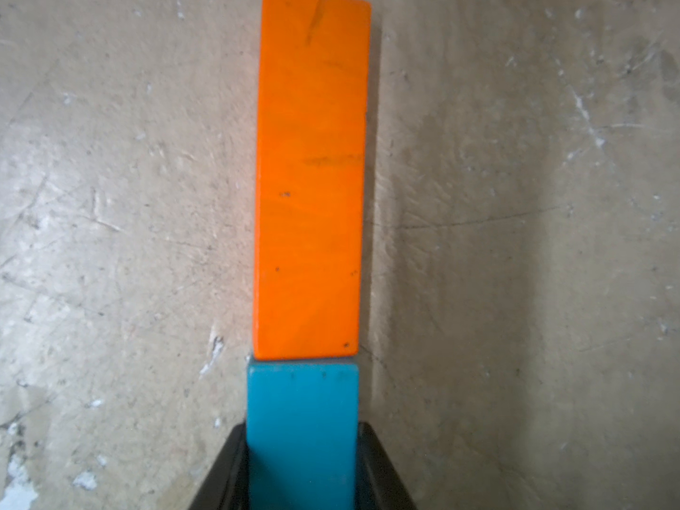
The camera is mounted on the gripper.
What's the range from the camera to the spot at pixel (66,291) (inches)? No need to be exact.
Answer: 3 inches
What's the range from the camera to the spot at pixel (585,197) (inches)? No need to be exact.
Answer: 5 inches
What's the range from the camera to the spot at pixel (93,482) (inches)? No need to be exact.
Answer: 3 inches
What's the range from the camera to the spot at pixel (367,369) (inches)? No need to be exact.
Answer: 4 inches
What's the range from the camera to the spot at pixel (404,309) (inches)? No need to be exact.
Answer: 4 inches
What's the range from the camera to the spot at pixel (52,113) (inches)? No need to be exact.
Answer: 3 inches
